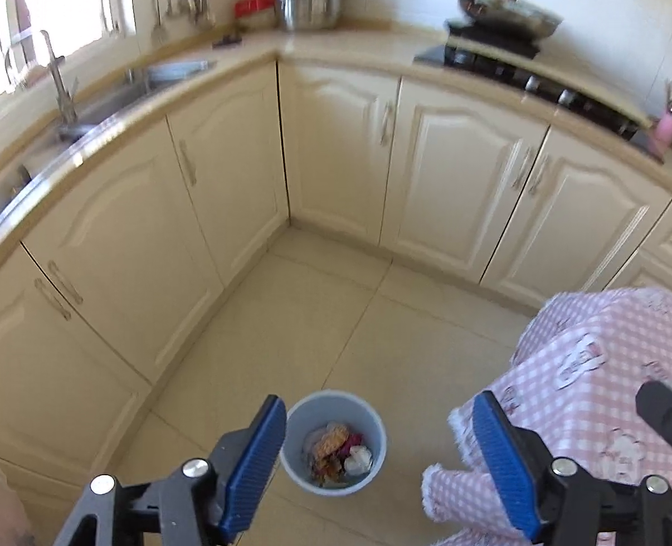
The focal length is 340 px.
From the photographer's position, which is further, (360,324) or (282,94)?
(360,324)

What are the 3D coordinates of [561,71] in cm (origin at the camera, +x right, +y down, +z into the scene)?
(62.4, -62.3, 71.7)

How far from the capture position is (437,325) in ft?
3.867

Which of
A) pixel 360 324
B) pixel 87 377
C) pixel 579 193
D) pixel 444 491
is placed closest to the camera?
pixel 444 491

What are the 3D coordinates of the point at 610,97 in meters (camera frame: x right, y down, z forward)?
(0.750, -0.543, 0.647)

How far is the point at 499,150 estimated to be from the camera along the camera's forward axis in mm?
809

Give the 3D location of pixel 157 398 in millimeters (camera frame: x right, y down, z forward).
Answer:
(-627, 405, 1007)

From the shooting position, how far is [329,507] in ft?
2.615

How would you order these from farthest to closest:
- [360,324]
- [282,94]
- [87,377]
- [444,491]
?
1. [360,324]
2. [282,94]
3. [87,377]
4. [444,491]

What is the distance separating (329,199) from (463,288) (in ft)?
2.034

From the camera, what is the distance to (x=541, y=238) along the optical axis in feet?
3.013

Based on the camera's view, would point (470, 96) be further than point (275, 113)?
No

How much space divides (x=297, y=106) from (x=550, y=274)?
1004mm

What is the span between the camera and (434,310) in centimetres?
121.9

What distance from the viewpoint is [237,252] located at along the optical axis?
46.87 inches

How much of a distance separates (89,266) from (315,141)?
31.26 inches

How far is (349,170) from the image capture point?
1130mm

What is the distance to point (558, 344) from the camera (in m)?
0.402

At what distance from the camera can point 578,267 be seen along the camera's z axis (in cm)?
90.0

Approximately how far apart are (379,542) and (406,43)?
1555 mm

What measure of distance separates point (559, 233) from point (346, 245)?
2.745ft

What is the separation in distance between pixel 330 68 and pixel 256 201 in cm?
52.3
